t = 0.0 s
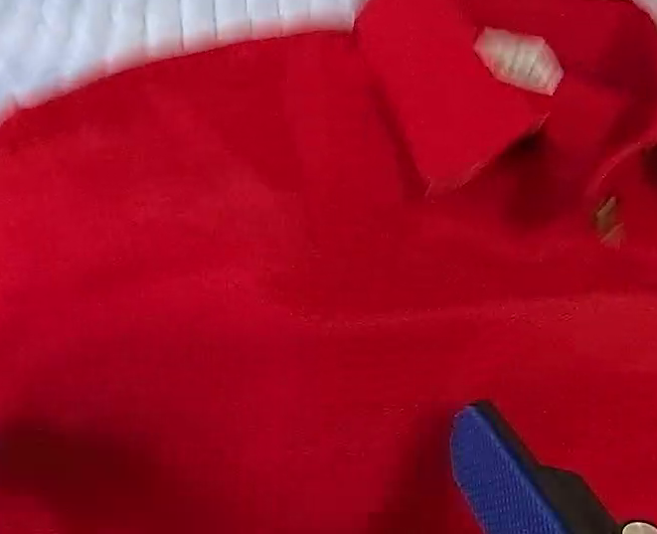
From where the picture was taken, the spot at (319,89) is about twenty-four centimetres away.
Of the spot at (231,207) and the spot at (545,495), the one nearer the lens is the spot at (545,495).
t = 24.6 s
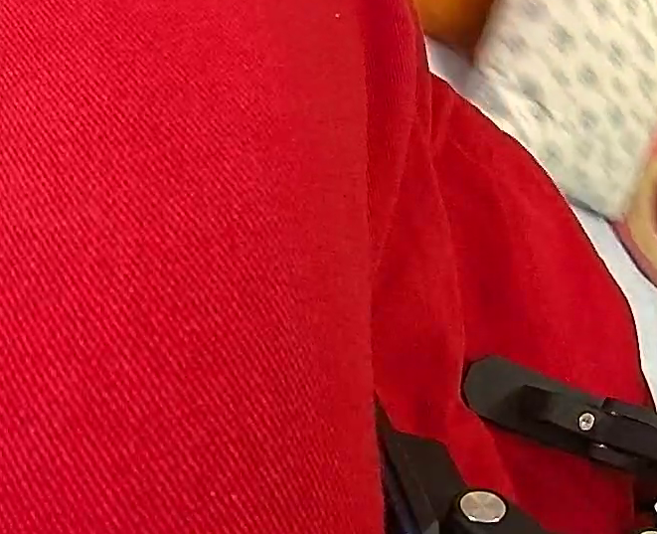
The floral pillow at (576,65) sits eighty-five centimetres from the camera.
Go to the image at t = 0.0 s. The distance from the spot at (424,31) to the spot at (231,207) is thirteen centimetres.
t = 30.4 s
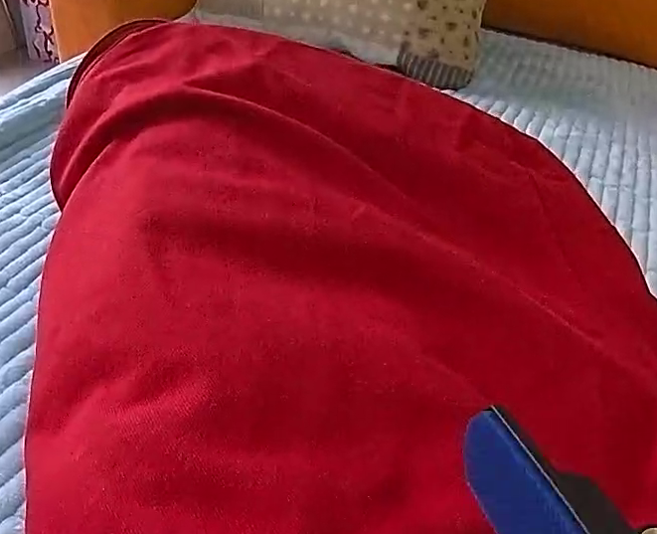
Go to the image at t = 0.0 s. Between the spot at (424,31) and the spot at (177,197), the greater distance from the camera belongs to the spot at (424,31).
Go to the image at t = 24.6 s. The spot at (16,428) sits six centimetres from the camera.
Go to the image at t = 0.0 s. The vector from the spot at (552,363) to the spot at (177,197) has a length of twelve centimetres.
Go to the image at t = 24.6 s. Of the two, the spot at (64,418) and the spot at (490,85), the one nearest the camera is the spot at (64,418).
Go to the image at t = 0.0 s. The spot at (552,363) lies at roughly fifteen centimetres from the camera.
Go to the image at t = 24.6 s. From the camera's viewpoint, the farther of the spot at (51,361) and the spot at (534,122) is the spot at (534,122).
